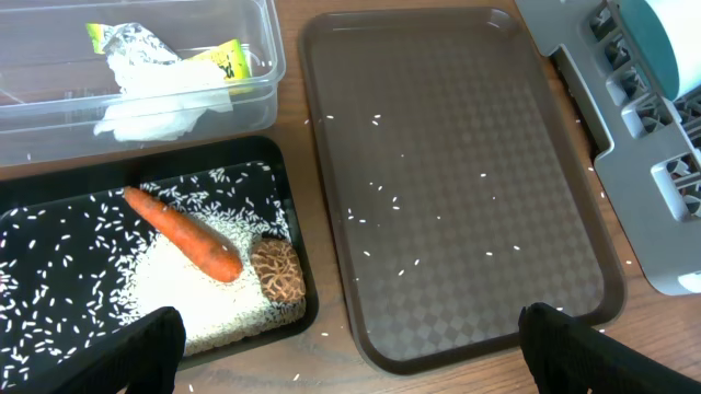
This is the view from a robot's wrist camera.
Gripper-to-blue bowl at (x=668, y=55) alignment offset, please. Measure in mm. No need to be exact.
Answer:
right: 284, up: 48
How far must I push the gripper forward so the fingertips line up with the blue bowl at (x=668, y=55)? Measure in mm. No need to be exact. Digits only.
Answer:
271
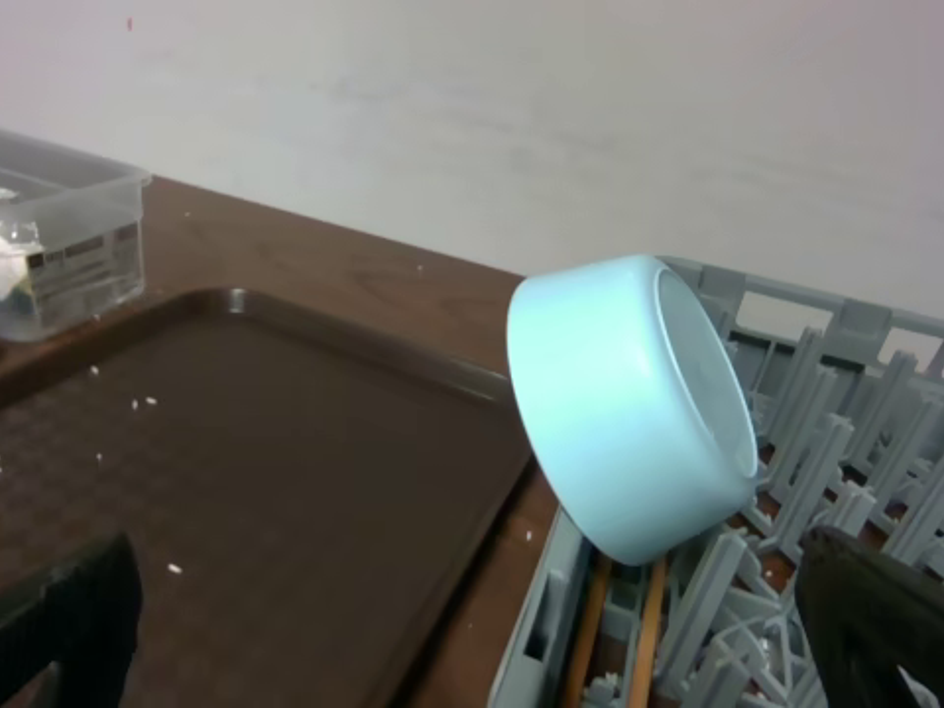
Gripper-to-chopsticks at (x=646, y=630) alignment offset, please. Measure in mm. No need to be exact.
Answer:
right: 69, down: 137
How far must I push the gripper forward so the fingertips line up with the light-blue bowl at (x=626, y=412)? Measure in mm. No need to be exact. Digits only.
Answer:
101
